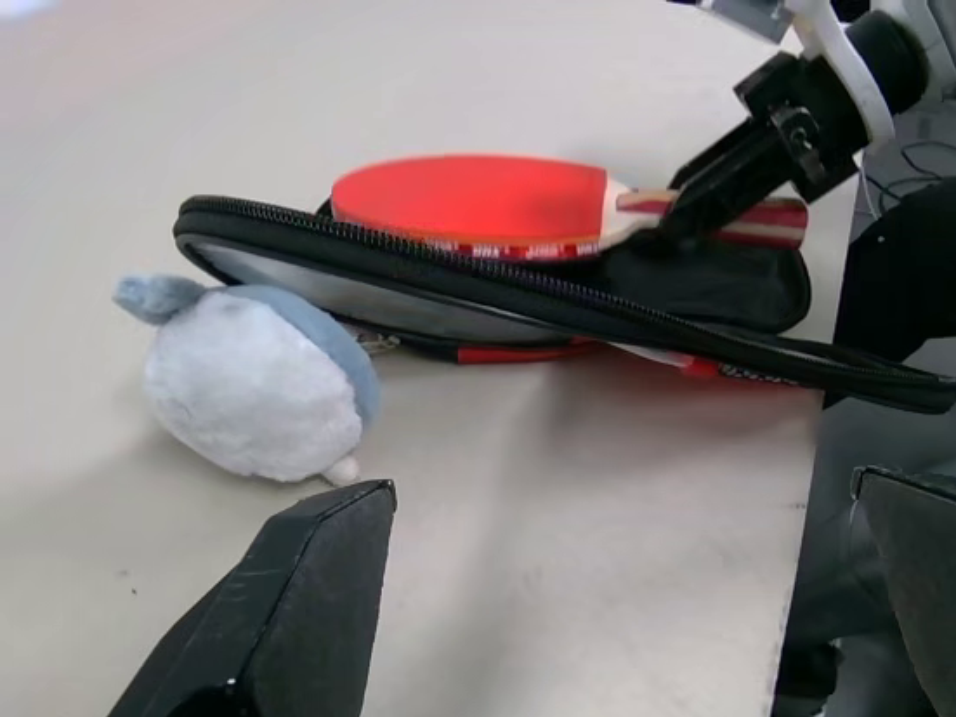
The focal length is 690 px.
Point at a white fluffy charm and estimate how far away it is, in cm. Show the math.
Location: (261, 382)
Endpoints: (147, 370), (378, 395)
Size in the image = √((378 − 147)² + (395 − 370)²) = 232 px
Real size ≈ 6.8 cm
Distance from the camera = focal length × real size ÷ size in the image = 690 × 6.8 ÷ 232 = 20.2 cm
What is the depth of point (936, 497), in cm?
8.4
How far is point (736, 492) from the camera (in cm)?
23.7
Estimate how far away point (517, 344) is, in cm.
26.8
